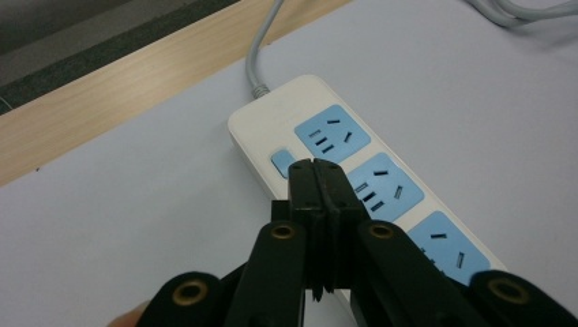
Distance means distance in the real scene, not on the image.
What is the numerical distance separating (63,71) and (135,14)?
402mm

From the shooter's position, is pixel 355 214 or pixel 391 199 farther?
pixel 391 199

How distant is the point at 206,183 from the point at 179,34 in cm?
18.7

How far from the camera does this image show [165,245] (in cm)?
18.0

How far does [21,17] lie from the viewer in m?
1.342

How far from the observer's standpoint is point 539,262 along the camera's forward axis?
0.549ft

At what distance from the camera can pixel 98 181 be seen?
203 mm

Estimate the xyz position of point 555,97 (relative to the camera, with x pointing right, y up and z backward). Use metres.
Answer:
(0.200, 0.050, -0.220)

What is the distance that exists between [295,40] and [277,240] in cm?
22.7

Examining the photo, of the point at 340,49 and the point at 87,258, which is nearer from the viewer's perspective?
the point at 87,258

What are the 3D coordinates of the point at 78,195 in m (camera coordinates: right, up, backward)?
(-0.143, -0.022, -0.199)

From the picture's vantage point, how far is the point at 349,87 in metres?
0.231

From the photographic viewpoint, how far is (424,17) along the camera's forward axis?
264 mm

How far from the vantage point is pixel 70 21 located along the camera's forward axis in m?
1.318

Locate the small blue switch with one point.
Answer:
[282, 164]

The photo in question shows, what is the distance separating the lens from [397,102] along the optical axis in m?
0.222

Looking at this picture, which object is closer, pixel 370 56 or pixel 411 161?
pixel 411 161

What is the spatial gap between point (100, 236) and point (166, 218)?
0.043 m
